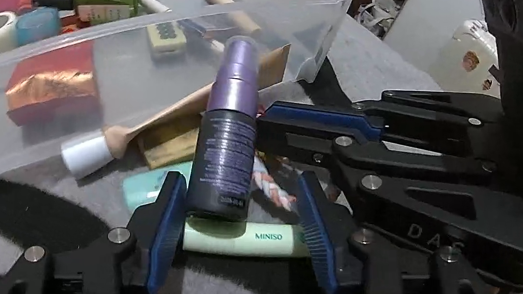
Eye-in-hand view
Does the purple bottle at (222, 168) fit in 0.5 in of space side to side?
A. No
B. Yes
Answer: A.
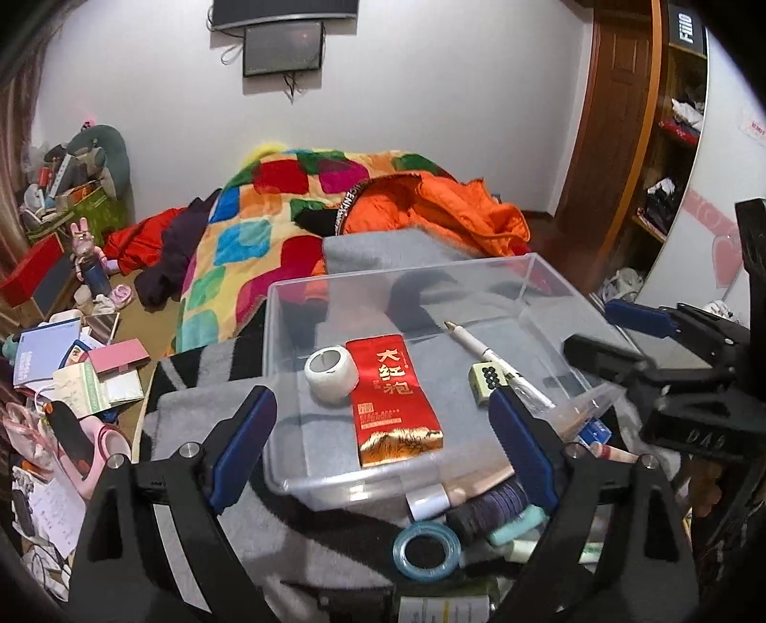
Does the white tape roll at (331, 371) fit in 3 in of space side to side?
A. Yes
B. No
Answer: A.
